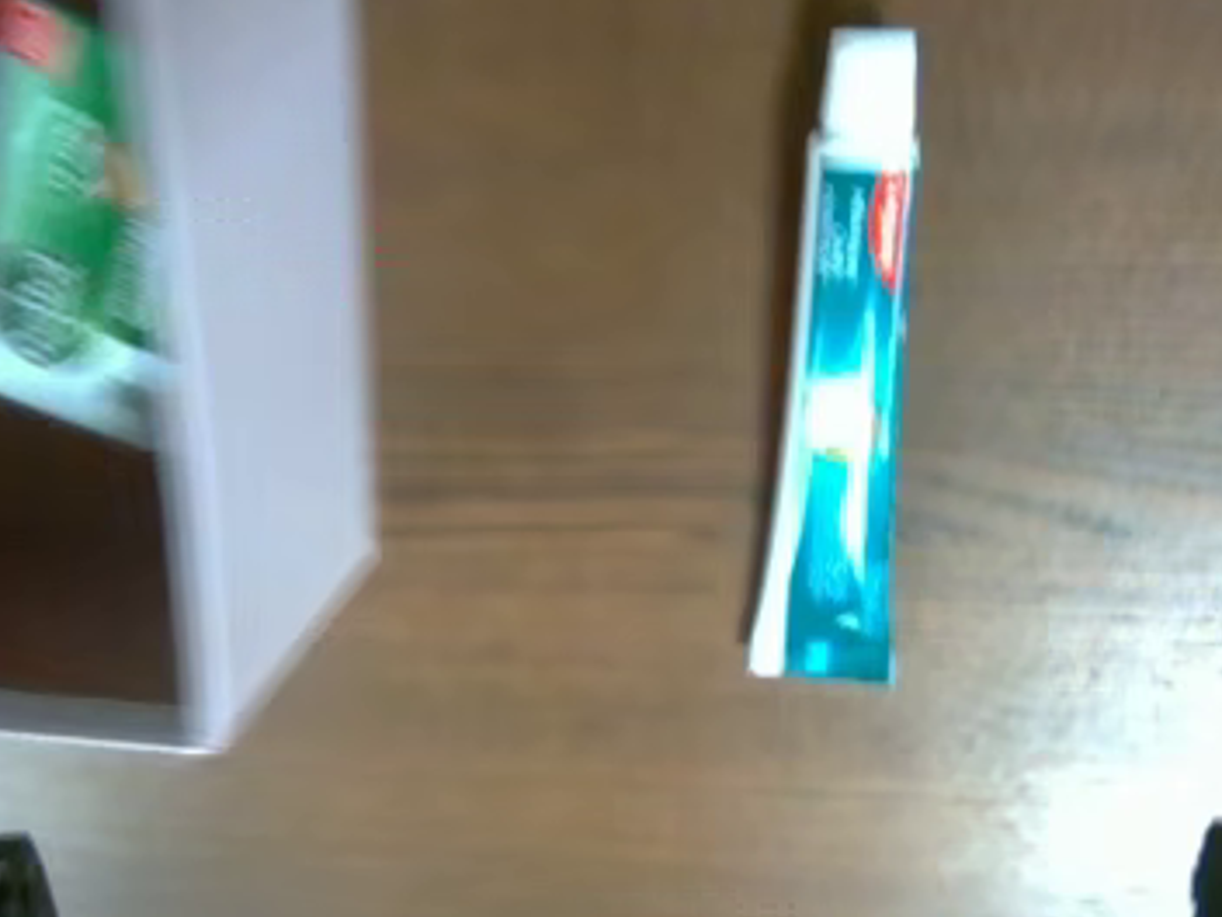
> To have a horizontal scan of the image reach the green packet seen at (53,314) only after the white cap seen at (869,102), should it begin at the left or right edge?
Right
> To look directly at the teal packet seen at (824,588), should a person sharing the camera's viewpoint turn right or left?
Right
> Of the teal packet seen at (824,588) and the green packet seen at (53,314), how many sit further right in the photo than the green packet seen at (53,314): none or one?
One
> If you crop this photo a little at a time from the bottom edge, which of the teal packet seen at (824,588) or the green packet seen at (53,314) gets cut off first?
The teal packet
